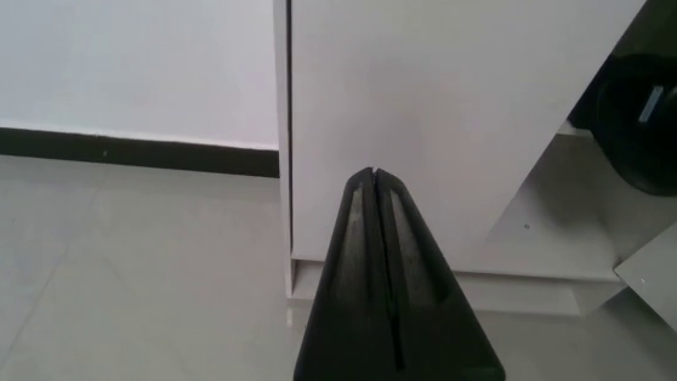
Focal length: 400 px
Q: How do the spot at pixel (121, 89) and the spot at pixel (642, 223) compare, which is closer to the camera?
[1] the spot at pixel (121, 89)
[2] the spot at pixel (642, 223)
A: 2
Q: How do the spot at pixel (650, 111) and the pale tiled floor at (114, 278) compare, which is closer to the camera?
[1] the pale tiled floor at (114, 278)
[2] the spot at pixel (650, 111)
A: 2
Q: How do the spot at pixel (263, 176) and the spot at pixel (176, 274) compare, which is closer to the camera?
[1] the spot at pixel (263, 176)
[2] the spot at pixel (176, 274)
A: 2
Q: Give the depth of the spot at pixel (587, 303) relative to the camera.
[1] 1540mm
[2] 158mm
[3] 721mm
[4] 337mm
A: 3
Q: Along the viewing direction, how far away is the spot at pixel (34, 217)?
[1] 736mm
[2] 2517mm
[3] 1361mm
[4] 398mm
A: 1
